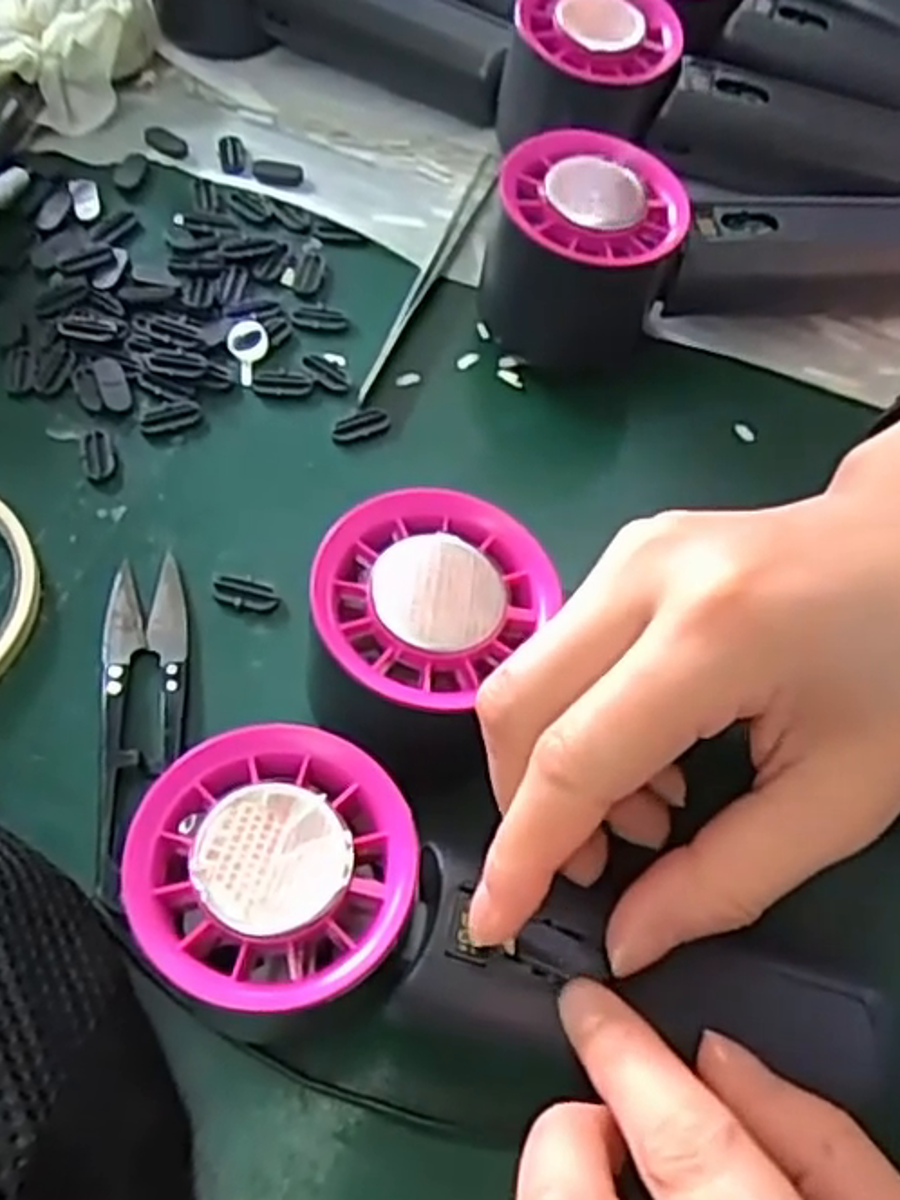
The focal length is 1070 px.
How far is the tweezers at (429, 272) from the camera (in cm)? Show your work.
Opposite edges: (499, 156), (358, 405)
True size across the view ≈ 10.0 cm
Size in pixels = √((499 - 358)² + (405 - 156)²) = 286 px
Depth = focal length · true size / size in pixels = 1070 · 10.0 / 286 = 37.4 cm
